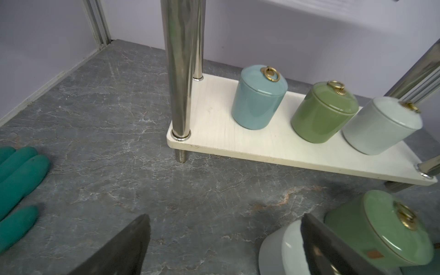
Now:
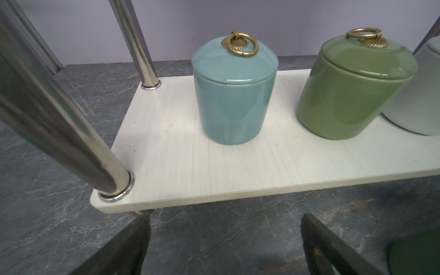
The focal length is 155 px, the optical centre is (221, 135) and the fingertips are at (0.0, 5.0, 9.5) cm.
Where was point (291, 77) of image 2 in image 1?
[293, 97]
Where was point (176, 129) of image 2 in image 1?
[214, 111]
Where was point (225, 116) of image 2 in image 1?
[251, 110]
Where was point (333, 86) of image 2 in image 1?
[314, 110]
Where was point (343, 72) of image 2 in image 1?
[321, 103]
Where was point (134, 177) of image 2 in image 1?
[191, 131]
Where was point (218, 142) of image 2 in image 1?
[241, 126]
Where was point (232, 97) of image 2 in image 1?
[257, 101]
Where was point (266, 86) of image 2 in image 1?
[278, 100]
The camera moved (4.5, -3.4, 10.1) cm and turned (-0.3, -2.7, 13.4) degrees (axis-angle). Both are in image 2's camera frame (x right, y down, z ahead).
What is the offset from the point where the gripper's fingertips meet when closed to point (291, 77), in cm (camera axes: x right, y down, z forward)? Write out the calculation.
Same point in image 1: (293, 97)
Lens distortion: small
With the camera's turn undone = (293, 97) rotated by (0.3, 2.7, -13.4) degrees = (291, 78)
Shift in y = 78 - 77 = 1 px, too small to triangulate
Depth ≈ 26.2 cm
Right of the camera ≈ 11.9 cm
Down from the camera ≈ -9.2 cm
Offset = (right, down, depth) - fingertips = (11.9, -9.2, 26.2) - (0.0, 5.0, 9.5) = (11.9, -14.2, 16.7) cm
Is that point where the fingertips would close? no
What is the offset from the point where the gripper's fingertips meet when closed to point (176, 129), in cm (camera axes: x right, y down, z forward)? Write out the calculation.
Same point in image 1: (214, 111)
Lens distortion: small
With the camera's turn undone = (214, 111) rotated by (0.3, 2.7, -13.4) degrees = (216, 112)
Shift in x = 216 - 176 = 40 px
Pixels from centre = 216 - 221 = -5 px
Depth = (focal length · move right - pixels from centre · move ahead) / shift = (155 · 4.5 - (-5) · 10.1) / 40 = (697.5 - (-50.5)) / 40 = 748 / 40 = 18.7 cm
Right of the camera = (x - centre x) · depth / focal length = (176 - 221) · 18.7 / 155 = -5.4 cm
Down from the camera = (y - centre y) · depth / focal length = (129 - 135) · 18.7 / 155 = -0.7 cm
Offset = (right, down, depth) - fingertips = (-5.4, -0.7, 18.7) - (0.0, 5.0, 9.5) = (-5.4, -5.7, 9.2) cm
Is that point where the fingertips would close? no
